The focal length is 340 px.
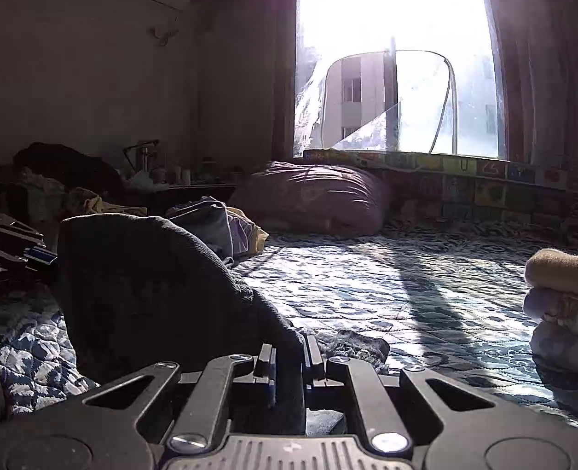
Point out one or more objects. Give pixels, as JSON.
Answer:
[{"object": "window", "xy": [394, 66]}]

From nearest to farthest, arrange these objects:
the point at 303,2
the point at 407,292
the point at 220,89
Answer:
the point at 407,292, the point at 303,2, the point at 220,89

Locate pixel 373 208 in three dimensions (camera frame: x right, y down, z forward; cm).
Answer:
(37.6, -12.2, 149.9)

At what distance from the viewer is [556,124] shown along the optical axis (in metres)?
1.285

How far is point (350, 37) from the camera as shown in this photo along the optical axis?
1916mm

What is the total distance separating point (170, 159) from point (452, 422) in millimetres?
2441

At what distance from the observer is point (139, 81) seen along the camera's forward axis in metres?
1.991

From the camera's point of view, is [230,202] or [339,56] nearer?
[230,202]

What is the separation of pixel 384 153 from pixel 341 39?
84.7cm

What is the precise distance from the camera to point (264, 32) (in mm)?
2138

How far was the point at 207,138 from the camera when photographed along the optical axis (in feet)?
8.042

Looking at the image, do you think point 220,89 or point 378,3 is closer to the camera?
point 378,3

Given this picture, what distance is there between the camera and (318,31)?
200.3cm

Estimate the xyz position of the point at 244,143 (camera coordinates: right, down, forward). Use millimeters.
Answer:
(-308, -642, 2327)

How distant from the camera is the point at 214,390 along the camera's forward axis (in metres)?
0.074

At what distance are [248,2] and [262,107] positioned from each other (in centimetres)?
91.3

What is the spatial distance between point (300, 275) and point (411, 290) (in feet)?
0.835

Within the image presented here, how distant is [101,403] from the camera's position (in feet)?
0.213
